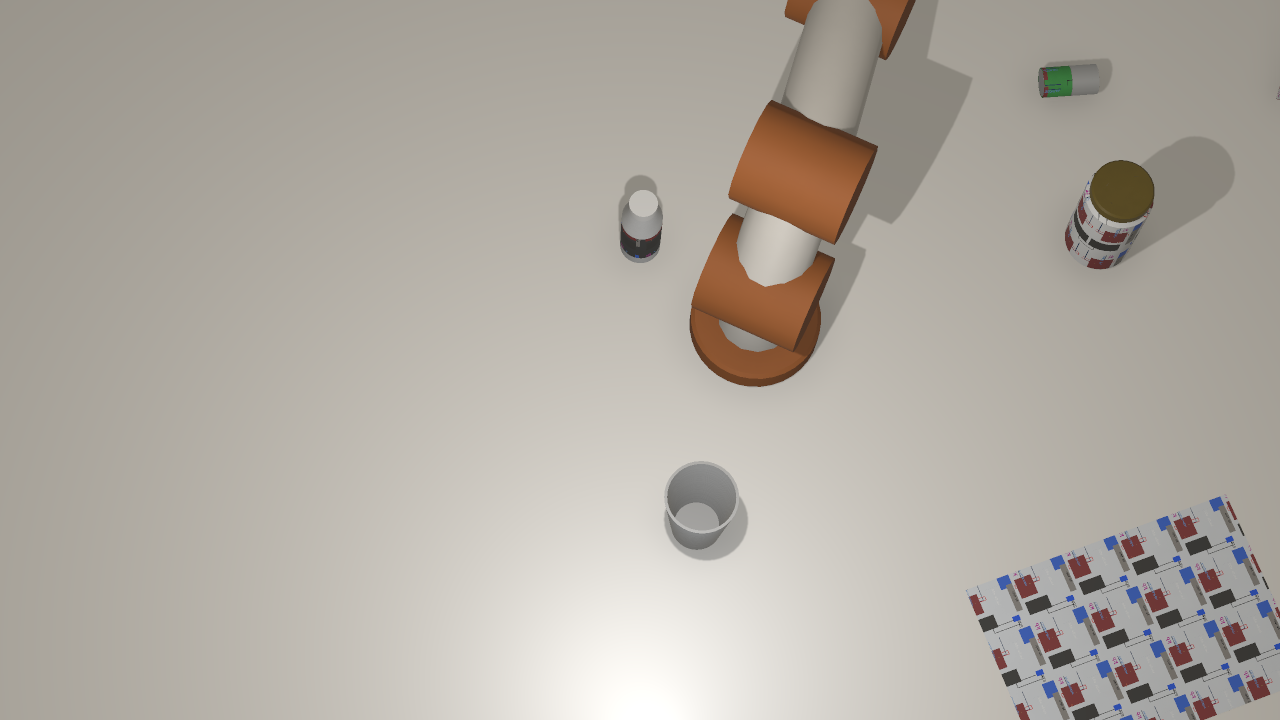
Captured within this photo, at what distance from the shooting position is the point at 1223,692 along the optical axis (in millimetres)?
2837

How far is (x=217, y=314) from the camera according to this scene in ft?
9.628

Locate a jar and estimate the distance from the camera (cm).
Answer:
[1110,214], 284.3 cm

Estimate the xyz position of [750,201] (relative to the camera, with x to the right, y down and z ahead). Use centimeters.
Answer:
(10.7, -15.4, 269.7)

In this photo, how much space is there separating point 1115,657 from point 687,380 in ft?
1.732

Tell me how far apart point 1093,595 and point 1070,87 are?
0.561m

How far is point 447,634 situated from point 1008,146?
0.811m

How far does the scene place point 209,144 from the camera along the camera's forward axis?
299.6 centimetres

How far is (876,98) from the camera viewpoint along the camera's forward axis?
3.037m

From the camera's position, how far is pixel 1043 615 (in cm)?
285.7

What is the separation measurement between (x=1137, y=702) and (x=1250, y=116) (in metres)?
0.672

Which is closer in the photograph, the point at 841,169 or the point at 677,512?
the point at 841,169

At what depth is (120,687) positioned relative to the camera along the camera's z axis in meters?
2.804

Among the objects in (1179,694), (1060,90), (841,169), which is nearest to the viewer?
(841,169)

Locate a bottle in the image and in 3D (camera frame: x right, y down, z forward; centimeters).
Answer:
(641,227), at (0.2, -13.8, 288.0)

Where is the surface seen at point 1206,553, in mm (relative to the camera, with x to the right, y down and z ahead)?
(589, 201, 2884)

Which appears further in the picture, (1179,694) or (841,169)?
(1179,694)

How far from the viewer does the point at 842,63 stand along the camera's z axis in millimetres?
2738

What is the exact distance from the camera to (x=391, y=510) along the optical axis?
2.872m
